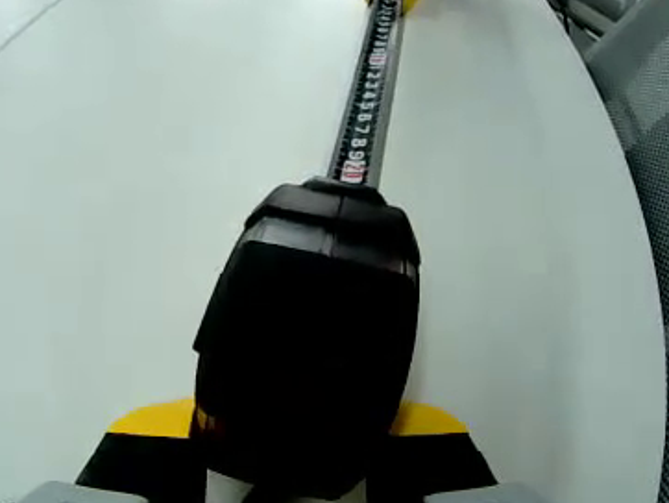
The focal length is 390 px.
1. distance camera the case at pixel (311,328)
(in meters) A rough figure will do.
0.07m.
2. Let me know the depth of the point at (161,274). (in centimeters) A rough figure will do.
17cm.
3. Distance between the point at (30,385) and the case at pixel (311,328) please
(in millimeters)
154mm.
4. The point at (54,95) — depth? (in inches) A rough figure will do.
9in.
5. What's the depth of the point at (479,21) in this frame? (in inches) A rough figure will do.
12in.
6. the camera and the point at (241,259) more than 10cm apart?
No.
